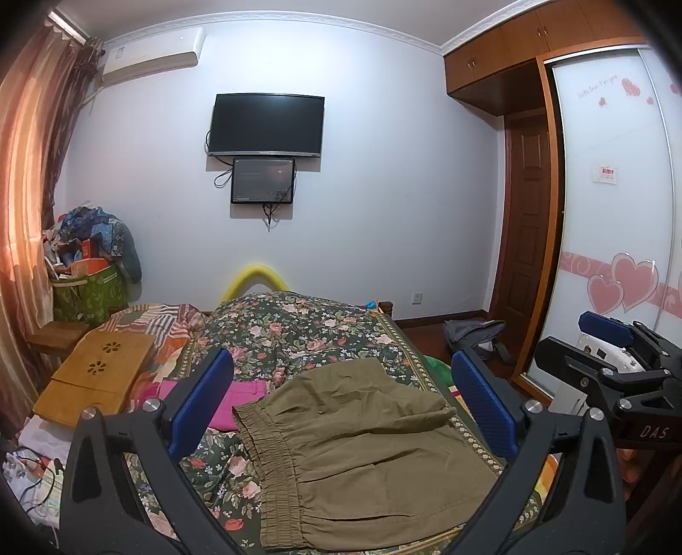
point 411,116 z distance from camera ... 1.7 m.
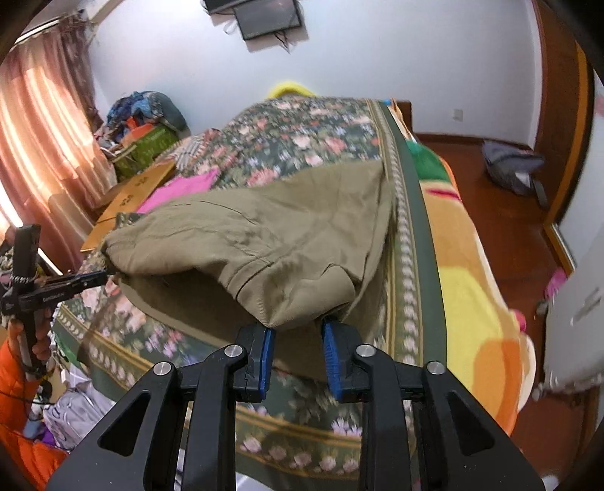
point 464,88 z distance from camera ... 1.0 m.
